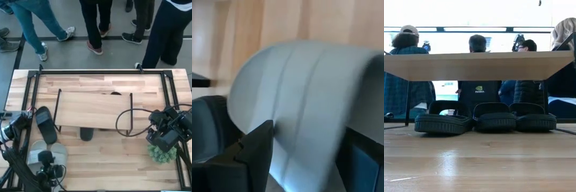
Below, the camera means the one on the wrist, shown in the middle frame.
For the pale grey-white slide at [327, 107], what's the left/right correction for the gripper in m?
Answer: right: 0.011 metres
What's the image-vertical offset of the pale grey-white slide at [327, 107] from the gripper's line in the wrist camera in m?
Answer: up: 0.021 metres
